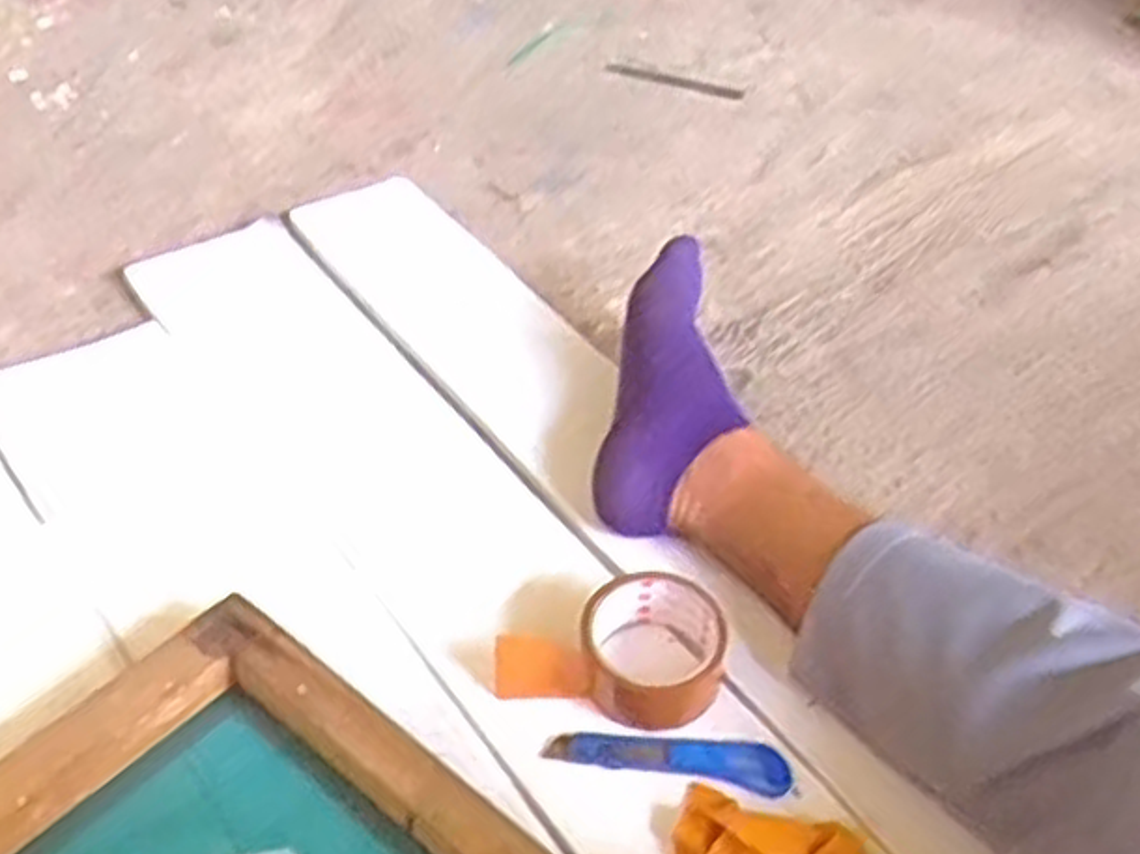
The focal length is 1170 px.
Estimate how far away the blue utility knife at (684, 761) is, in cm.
72.6
